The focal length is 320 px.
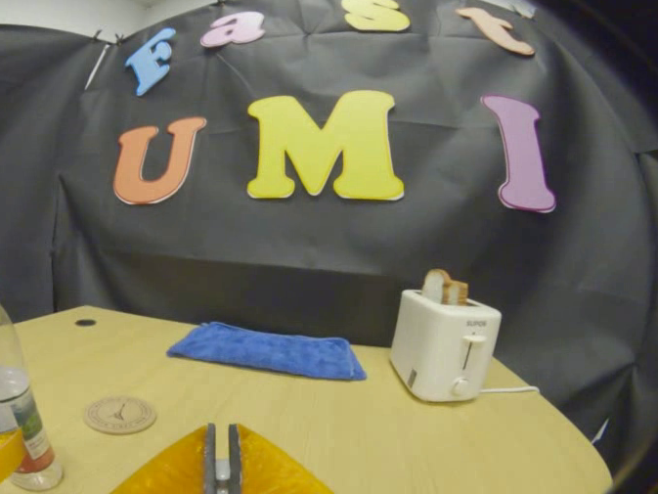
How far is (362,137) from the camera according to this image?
28.53 inches

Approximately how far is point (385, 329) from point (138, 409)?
55.2cm

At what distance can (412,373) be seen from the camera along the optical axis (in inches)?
19.10

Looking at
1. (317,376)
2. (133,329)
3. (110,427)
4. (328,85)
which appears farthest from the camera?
(328,85)

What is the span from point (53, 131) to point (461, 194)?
1483 millimetres

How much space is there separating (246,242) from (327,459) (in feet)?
1.993

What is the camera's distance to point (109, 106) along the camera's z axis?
986 mm

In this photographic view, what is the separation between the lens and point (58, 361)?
365 millimetres

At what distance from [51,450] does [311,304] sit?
24.94 inches

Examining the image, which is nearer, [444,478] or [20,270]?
[444,478]

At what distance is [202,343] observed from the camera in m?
0.545

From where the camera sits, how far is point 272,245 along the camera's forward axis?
2.491 ft

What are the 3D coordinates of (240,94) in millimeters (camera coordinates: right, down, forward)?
(-207, -517, 828)

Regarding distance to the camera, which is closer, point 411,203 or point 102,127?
point 411,203

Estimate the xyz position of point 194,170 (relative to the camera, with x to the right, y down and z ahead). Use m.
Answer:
(-0.357, -0.260, 0.836)

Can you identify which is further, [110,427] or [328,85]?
[328,85]

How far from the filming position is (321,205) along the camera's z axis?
74.3 cm

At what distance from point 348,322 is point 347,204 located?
0.298 metres

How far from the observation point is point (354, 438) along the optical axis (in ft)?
1.044

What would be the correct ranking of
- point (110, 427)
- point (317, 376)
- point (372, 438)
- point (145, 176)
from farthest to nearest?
point (145, 176) > point (317, 376) > point (372, 438) > point (110, 427)

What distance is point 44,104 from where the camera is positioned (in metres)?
0.873

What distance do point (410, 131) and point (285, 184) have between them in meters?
0.336

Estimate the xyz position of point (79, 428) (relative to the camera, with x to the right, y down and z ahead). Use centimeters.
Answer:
(-25.6, 21.6, 21.2)
